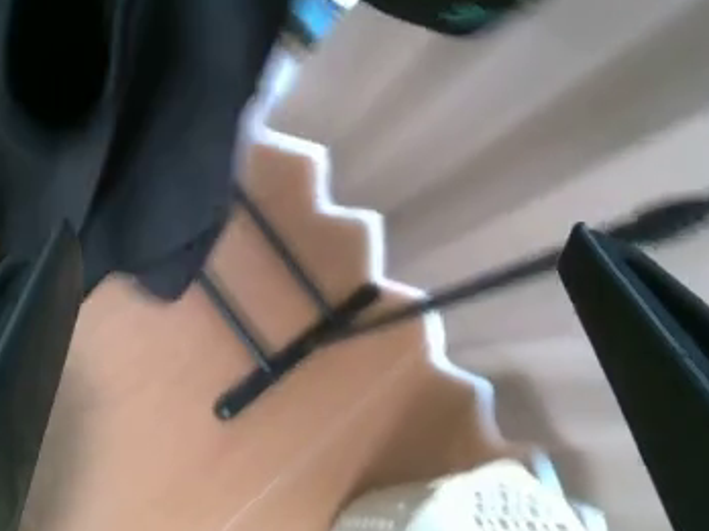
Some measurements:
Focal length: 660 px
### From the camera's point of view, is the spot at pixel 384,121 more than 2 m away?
No.

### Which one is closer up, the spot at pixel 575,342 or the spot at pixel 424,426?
That would be the spot at pixel 575,342.

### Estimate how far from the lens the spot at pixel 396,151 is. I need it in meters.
Around 1.124 m.

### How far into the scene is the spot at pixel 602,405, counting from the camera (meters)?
Approximately 1.152 m.

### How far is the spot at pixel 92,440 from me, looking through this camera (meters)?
The depth is 1.032 m.

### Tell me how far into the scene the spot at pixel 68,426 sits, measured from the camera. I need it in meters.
Roughly 1.026 m from the viewpoint.

